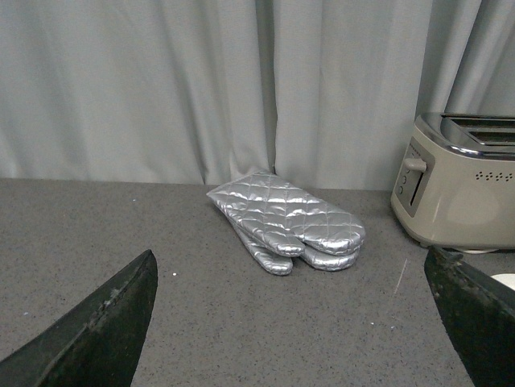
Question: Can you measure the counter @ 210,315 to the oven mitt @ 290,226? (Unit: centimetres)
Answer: ~19.2 cm

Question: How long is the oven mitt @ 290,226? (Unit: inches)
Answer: around 11.2 in

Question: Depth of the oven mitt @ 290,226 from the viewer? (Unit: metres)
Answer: Maybe 0.529 m.

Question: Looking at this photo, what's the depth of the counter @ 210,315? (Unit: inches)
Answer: 16.4 in from the camera.

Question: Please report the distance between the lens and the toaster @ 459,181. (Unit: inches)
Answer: I'd say 17.9 in.

